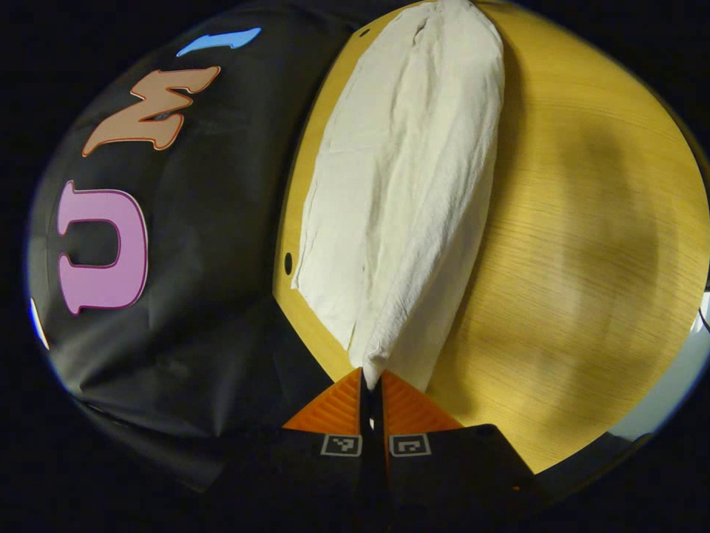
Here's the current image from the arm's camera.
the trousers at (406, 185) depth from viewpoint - 23.4 centimetres.
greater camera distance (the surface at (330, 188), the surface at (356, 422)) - The surface at (330, 188).
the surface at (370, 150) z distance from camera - 28.6 centimetres.
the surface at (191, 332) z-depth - 47.2 centimetres.
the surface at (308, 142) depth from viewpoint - 50.0 centimetres.
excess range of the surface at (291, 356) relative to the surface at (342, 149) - 32.1 centimetres.
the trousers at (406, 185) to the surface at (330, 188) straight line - 18.5 centimetres.
